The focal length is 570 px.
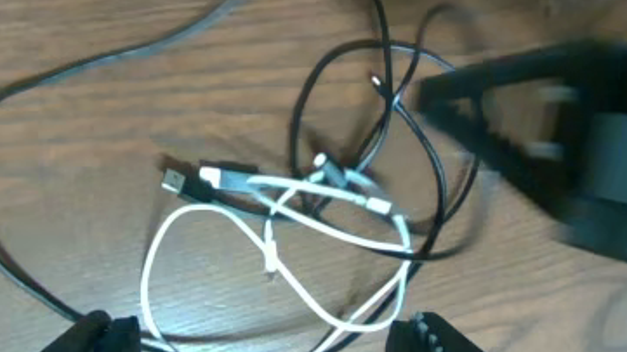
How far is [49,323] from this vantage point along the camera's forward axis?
1.086 feet

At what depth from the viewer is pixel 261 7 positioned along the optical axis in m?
0.375

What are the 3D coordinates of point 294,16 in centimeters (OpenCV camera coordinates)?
(-1.4, -10.9, 38.1)

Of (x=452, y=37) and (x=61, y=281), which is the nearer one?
(x=61, y=281)

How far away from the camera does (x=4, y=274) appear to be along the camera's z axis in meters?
0.324

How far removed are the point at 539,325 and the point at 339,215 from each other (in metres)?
0.174

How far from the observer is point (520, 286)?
0.429 meters

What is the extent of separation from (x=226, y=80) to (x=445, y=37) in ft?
0.541

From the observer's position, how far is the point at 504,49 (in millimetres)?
430

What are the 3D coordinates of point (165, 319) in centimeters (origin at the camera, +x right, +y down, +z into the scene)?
(-9.3, 9.0, 35.2)

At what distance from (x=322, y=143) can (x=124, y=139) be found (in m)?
0.131

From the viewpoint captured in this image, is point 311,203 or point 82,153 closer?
point 82,153

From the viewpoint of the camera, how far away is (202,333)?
359mm

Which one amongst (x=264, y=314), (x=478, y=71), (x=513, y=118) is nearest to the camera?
(x=478, y=71)

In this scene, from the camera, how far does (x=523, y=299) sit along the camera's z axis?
429mm

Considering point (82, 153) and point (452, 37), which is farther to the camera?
point (452, 37)

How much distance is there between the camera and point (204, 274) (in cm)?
36.0

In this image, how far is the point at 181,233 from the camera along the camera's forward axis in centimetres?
35.6

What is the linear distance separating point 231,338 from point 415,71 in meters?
0.223

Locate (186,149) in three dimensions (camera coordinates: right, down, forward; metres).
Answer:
(-0.082, -0.017, 0.358)

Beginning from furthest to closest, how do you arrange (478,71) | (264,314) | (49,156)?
(264,314) → (49,156) → (478,71)

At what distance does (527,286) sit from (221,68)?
0.271 metres

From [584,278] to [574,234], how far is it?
0.904 feet
